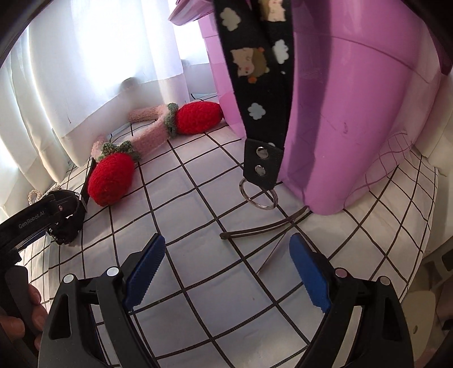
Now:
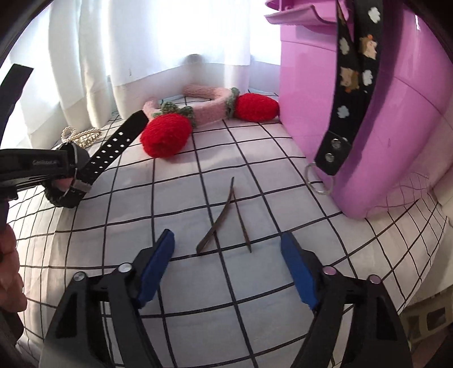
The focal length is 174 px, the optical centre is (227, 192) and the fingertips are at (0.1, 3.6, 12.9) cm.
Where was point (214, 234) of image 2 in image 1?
[177, 274]
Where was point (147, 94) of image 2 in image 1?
[93, 135]
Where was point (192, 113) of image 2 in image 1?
[132, 147]
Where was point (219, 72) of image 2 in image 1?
[156, 90]
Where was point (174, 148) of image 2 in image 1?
[119, 191]
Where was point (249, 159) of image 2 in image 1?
[197, 181]
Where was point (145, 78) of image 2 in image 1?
[85, 120]
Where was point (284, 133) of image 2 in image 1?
[233, 136]
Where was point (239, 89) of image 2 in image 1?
[177, 102]
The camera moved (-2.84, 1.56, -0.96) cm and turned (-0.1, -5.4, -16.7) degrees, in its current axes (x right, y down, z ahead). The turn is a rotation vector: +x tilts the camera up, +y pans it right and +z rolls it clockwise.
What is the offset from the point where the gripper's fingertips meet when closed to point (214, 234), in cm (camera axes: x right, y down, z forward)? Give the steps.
In image 1: (177, 274)
Lens distortion: too large to triangulate
Estimated depth ≈ 11.0 cm
Right of the camera = (x - centre x) × depth / focal length = (214 - 227) × 11.0 / 174 = -0.8 cm
Down from the camera = (y - centre y) × depth / focal length = (234 - 192) × 11.0 / 174 = 2.7 cm
Offset = (right, down, depth) - fingertips = (-0.8, 2.7, 11.0) - (0.1, 3.6, 12.9) = (-0.9, -0.9, -1.9) cm
If I closed now, would that point be between the fingertips? maybe
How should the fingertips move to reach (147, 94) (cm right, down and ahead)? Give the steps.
In image 1: (93, 135)
Lens distortion: too large to triangulate
Estimated depth ≈ 24.0 cm
Right of the camera ≈ -13.7 cm
Down from the camera ≈ -16.6 cm
Offset = (right, down, depth) - fingertips = (-13.7, -16.6, 24.0) - (0.1, 3.6, 12.9) = (-13.8, -20.2, 11.1) cm
If I closed now, would that point be between the fingertips? no
